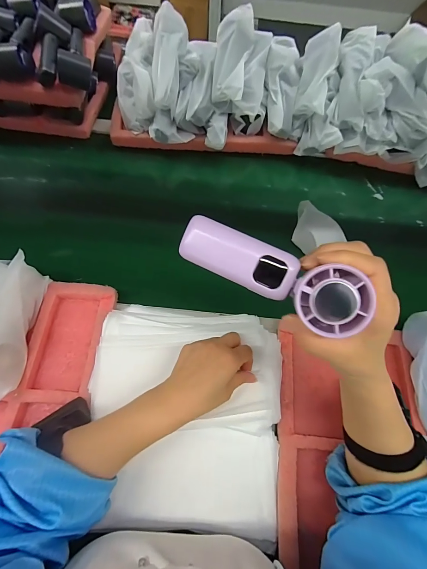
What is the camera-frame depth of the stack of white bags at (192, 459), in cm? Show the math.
Edges: (184, 310), (184, 530)
True size parallel to the image plane ≈ 29.8 cm
Apparent size = 530 - 310 = 220 px
Focal length ≈ 280 px
Distance = focal length · true size / apparent size = 280 · 29.8 / 220 = 37.9 cm
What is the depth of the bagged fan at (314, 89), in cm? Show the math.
Edges: (317, 34), (317, 156)
True size parallel to the image plane ≈ 25.2 cm
Apparent size = 156 - 34 = 122 px
Distance = focal length · true size / apparent size = 280 · 25.2 / 122 = 57.8 cm
